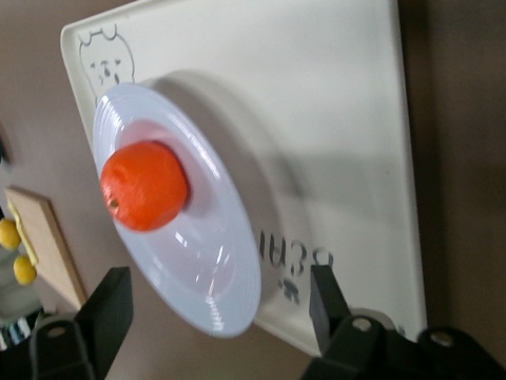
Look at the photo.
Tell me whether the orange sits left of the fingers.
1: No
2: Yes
2
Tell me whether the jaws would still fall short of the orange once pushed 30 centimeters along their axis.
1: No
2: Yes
1
